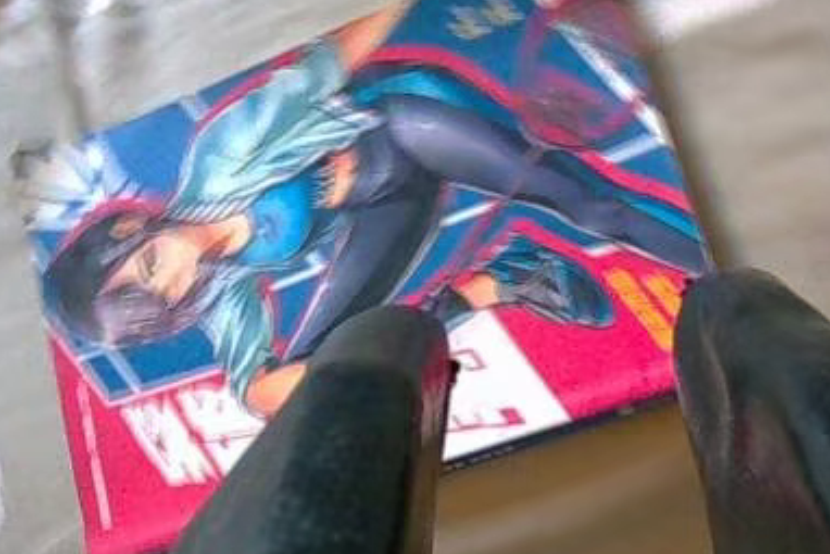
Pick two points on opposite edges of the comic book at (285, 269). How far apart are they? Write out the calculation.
True size ~ 20.9 cm
Edge pixels: (53, 346), (671, 144)
Size in pixels = sqrt((671 - 53)**2 + (346 - 144)**2) = 650 px
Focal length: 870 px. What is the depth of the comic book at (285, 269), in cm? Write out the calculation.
Distance = focal length * true size / size in pixels = 870 * 20.9 / 650 = 28.0 cm
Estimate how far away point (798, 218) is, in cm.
24.3
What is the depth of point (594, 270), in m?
0.252
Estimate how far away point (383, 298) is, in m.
0.264
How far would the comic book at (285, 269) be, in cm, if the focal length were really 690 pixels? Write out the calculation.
Distance = focal length * true size / size in pixels = 690 * 20.9 / 650 = 22.2 cm
